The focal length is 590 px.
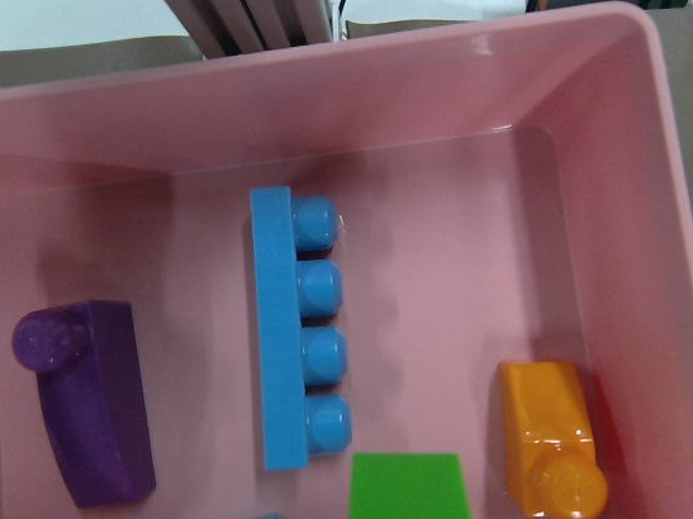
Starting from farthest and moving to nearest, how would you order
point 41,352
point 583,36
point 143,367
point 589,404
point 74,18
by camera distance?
point 74,18
point 143,367
point 589,404
point 41,352
point 583,36

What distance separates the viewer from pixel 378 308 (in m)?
0.295

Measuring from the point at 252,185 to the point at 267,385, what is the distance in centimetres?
10.6

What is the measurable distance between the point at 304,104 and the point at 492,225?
11.4 cm

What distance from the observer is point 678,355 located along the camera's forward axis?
202mm

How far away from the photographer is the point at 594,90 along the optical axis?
0.784 ft

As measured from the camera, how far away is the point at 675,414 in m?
0.208

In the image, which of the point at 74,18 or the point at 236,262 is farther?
the point at 74,18

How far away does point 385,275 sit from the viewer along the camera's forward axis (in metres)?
0.296

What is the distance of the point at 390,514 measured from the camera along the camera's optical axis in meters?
0.140

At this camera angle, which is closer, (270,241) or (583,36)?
(583,36)

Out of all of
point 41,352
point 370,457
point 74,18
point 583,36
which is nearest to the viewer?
point 370,457

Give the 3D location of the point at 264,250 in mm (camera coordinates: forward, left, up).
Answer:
(270, 38, 4)

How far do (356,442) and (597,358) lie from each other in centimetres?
12.3

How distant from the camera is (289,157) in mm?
306

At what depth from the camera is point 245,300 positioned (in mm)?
301

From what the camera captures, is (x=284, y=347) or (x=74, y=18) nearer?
(x=284, y=347)

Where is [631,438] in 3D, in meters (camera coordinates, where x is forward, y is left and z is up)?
(0.248, -0.122, -0.077)

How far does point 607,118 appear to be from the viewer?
0.236 meters

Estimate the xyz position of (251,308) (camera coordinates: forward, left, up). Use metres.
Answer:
(0.301, 0.048, -0.025)

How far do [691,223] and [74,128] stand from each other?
0.783 ft

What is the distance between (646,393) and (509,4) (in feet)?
0.959

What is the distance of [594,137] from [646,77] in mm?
50
